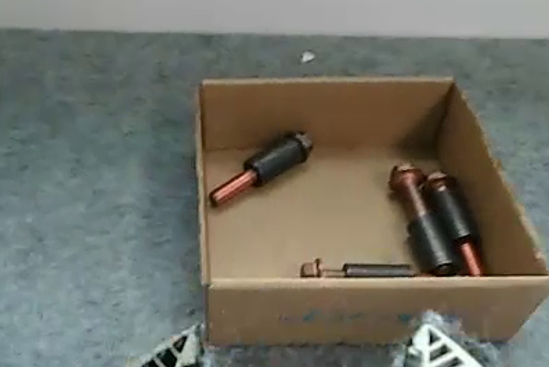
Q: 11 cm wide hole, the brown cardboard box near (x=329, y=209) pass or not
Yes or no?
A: No.
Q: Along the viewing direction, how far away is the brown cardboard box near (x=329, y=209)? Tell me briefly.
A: It's roughly 36.2 cm from the lens.
